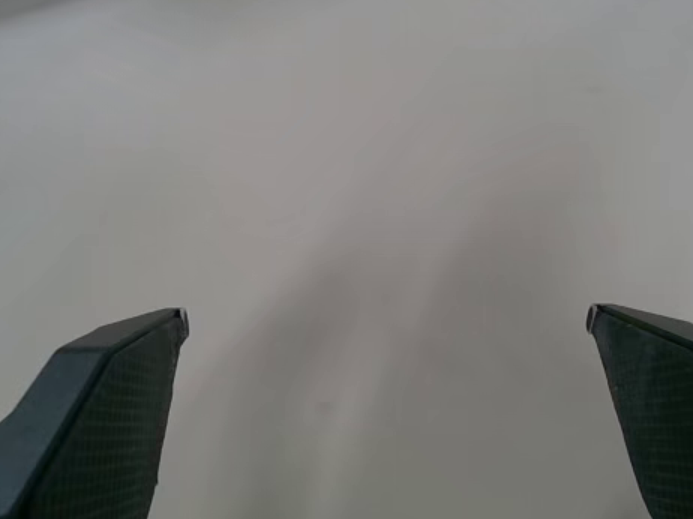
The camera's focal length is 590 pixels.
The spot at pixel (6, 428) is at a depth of 0.063 metres.
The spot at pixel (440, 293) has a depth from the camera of 0.191 metres.
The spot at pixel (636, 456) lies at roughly 0.086 metres from the camera.
